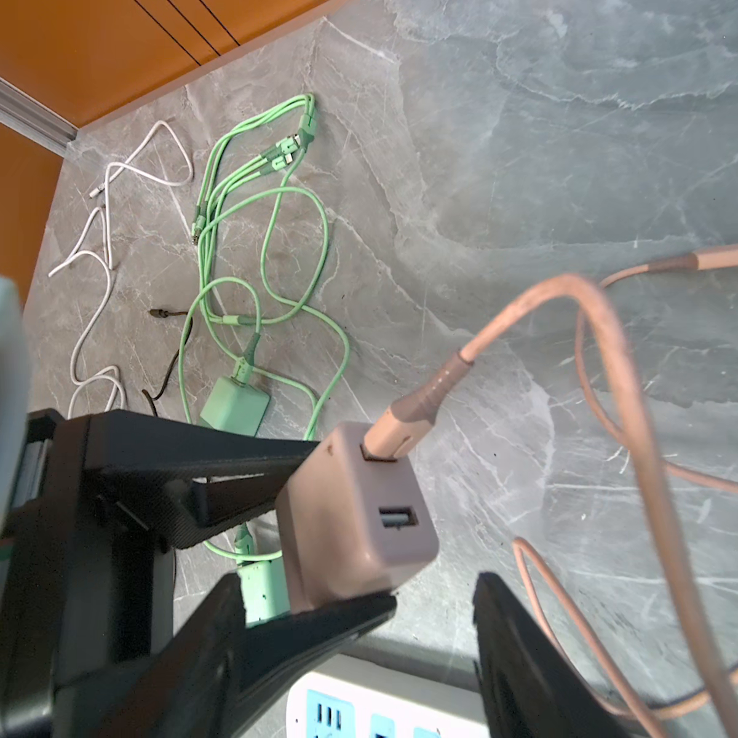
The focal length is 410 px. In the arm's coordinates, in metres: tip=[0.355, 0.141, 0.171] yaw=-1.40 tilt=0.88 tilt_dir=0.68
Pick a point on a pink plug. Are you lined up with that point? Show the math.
Pink plug: pixel (357, 519)
Where the gripper would land if lowered straight down: (376, 589)
Error right in the image ≈ -0.005 m
Error up in the image ≈ 0.015 m
Image right, in the arm's axes = (cos(yaw), sin(yaw)) = (cos(-1.40), sin(-1.40)) = (0.170, -0.985)
Image up, in the arm's axes = (-sin(yaw), cos(yaw)) = (0.985, 0.170)
Move = error right × image right + error up × image up = -0.005 × (0.170, -0.985) + 0.015 × (0.985, 0.170) = (0.014, 0.007) m
Target = tip + move = (0.355, 0.141) + (0.014, 0.007) = (0.369, 0.148) m
Distance to move = √(0.014² + 0.007²) = 0.016 m
Lined up (within 0.02 m)? 0.016 < 0.02, so yes
